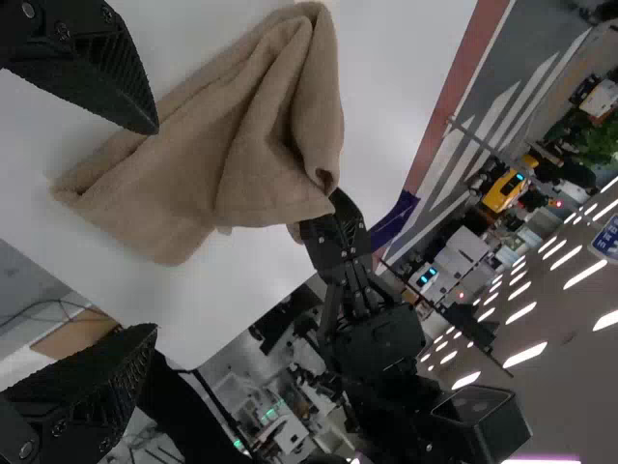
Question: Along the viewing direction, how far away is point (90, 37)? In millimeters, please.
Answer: Around 120 millimeters

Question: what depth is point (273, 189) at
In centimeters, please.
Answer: Around 33.8 centimeters

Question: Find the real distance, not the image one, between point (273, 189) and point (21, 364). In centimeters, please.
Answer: Around 172.0 centimeters

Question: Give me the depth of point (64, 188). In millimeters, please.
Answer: Around 268 millimeters

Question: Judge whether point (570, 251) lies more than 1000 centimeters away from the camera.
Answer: Nope

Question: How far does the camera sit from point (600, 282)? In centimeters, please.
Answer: Around 566.8 centimeters

